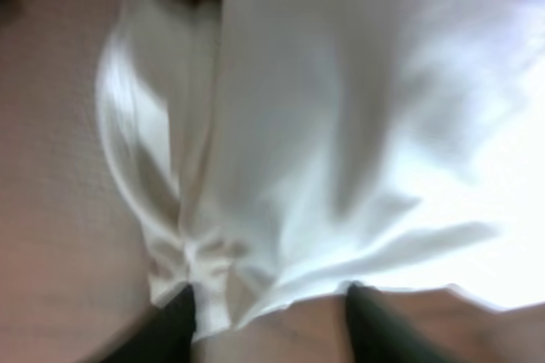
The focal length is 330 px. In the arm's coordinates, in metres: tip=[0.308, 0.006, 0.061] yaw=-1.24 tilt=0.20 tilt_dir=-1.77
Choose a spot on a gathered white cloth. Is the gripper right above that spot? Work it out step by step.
Gathered white cloth: at (345, 137)
Spot straight below the gripper: (246, 194)
Gap right in the picture ≈ 0.042 m
Gap up in the picture ≈ 0.024 m
Picture right, in the arm's axes = (cos(yaw), sin(yaw)) = (cos(-1.24), sin(-1.24)) = (0.325, -0.946)
Picture up, in the arm's axes = (-sin(yaw), cos(yaw)) = (0.946, 0.325)
Move = gap right × picture right + gap up × picture up = 0.042 × (0.325, -0.946) + 0.024 × (0.946, 0.325) = (0.036, -0.032) m
Target = tip + move = (0.308, 0.006) + (0.036, -0.032) = (0.344, -0.026) m
Length of the move = √(0.036² + (-0.032)²) = 0.048 m
Lined up (within 0.02 m)? 0.048 ≥ 0.02, so no
